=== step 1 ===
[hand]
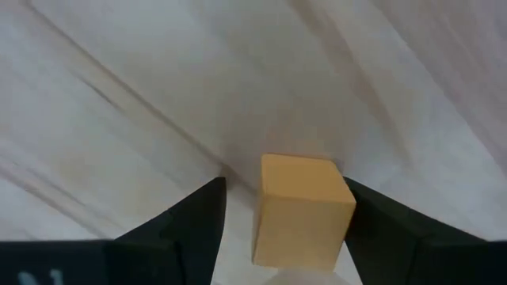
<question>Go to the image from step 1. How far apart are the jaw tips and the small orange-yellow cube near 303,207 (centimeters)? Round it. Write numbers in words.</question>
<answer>three centimetres</answer>
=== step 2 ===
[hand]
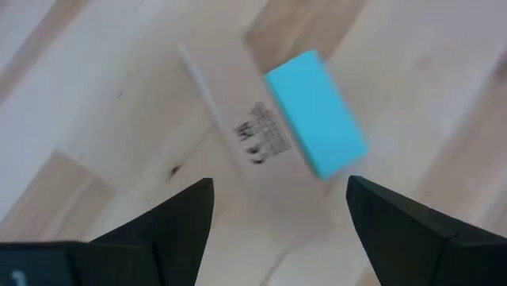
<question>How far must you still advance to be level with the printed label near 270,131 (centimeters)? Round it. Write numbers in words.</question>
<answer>four centimetres</answer>
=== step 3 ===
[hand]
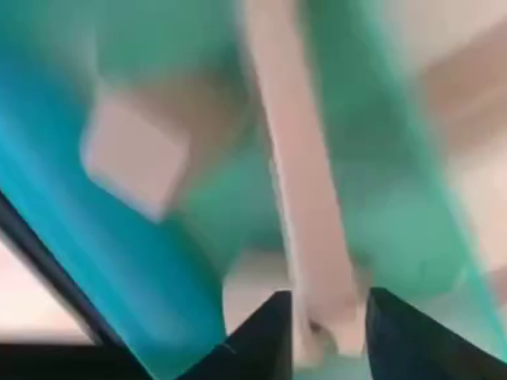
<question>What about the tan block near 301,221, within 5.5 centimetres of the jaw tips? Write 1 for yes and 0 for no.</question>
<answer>1</answer>
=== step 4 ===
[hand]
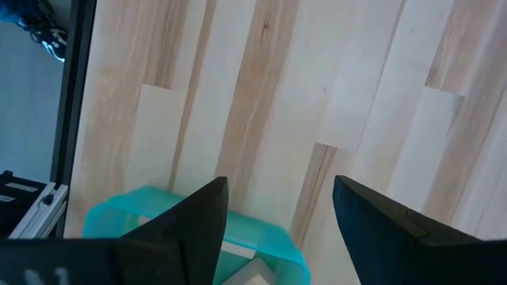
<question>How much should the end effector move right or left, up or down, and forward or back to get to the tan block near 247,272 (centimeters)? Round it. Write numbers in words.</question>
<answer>two centimetres left, sixteen centimetres down, ten centimetres forward</answer>
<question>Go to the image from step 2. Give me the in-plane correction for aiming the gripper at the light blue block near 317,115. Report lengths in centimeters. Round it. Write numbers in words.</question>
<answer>two centimetres right, two centimetres up</answer>
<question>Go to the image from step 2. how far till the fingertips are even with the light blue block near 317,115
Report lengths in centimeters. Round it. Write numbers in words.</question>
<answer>three centimetres</answer>
